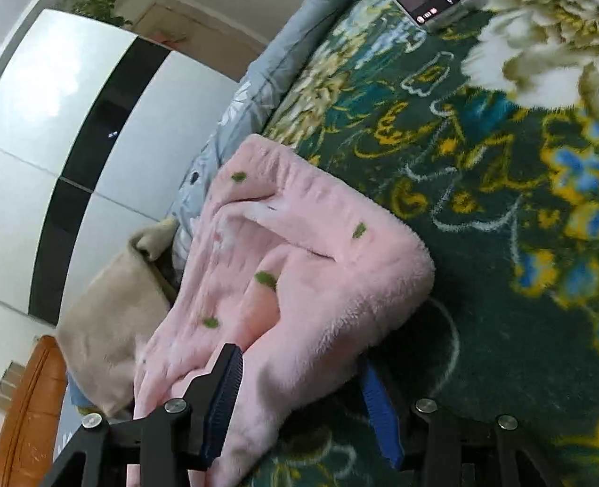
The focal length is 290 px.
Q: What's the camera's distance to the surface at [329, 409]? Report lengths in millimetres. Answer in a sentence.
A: From the lens, the surface at [329, 409] is about 135 mm away.
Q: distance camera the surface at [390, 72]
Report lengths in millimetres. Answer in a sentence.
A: From the lens, the surface at [390, 72] is about 230 mm away.
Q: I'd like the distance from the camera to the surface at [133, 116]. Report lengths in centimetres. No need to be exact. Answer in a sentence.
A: The surface at [133, 116] sits 147 cm from the camera.
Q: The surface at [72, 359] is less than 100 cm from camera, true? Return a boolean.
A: True
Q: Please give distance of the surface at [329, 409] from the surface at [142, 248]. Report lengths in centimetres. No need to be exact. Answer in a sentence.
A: The straight-line distance between the surface at [329, 409] and the surface at [142, 248] is 52 cm.
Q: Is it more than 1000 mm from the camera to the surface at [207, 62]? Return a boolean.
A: True
